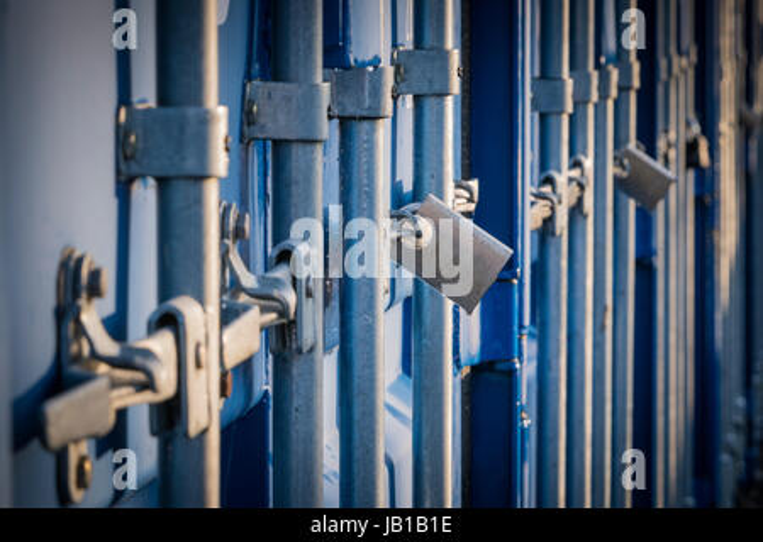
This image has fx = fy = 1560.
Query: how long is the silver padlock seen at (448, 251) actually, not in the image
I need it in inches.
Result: It's about 3.7 inches long.
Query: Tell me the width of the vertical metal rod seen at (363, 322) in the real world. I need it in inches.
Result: Roughly 1.1 inches.
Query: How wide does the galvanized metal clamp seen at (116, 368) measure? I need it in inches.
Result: I'd put it at 3.8 inches.
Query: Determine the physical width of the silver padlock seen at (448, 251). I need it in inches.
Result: It's about 2.4 inches across.
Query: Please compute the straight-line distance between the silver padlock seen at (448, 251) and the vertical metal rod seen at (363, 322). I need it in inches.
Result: That's roughly 4.1 inches.
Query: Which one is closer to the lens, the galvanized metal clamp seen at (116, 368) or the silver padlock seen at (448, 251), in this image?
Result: The galvanized metal clamp, by the look of it.
